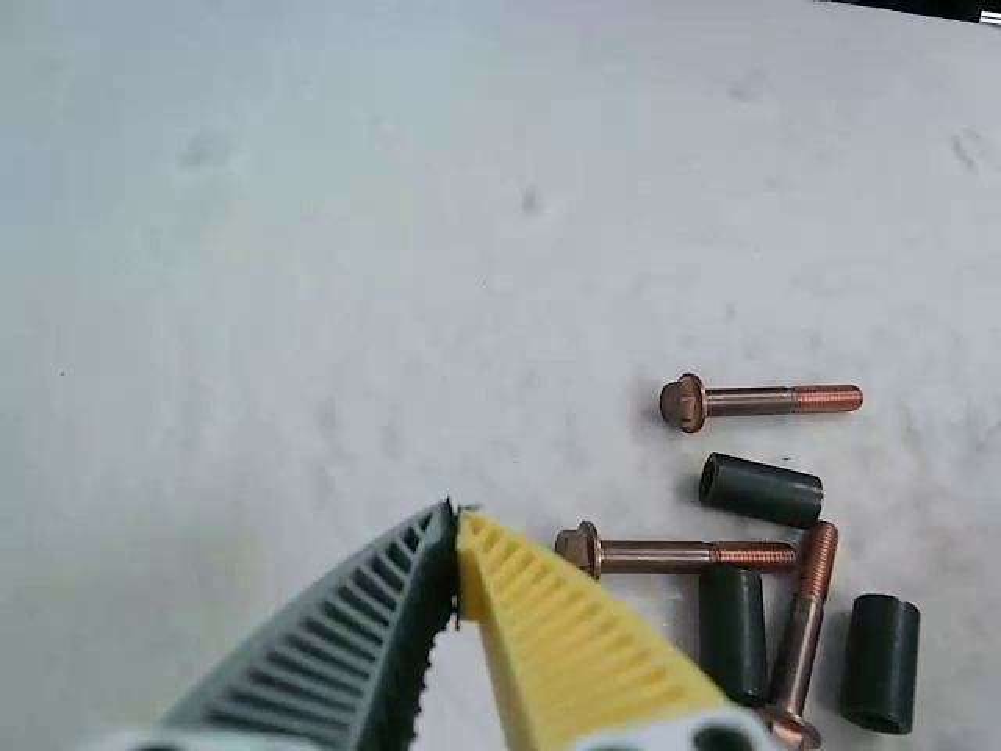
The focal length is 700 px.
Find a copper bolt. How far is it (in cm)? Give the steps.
Position in the image: (690, 402)
Opposite edges: (660, 400), (822, 413)
Apparent size = sqrt((822 - 660)**2 + (413 - 400)**2) = 163 px
Actual size ~ 6.0 cm
Depth = focal length * actual size / apparent size = 700 * 6.0 / 163 = 25.8 cm
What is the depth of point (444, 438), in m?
0.253
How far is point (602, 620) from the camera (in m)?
0.098
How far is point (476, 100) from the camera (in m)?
0.366
